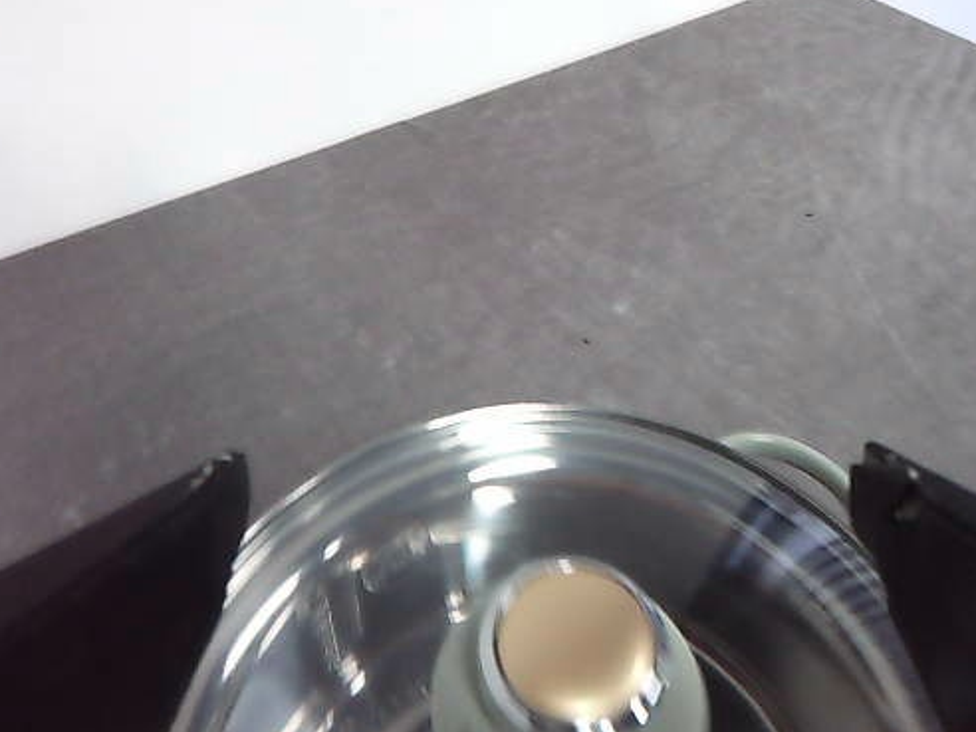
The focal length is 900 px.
1. How far are the gripper fingertips from the knob at pixel (582,653)?
4.3 inches
2. Tell me whether the jaws would still fall short of the lid at pixel (560,610) once pushed 1.2 inches along their axis. Reply YES or NO.
YES
3. What lateral and vertical jog brings the TCP onto the line toward the lid at pixel (560,610)?
right: 0.1 inches; down: 3.3 inches
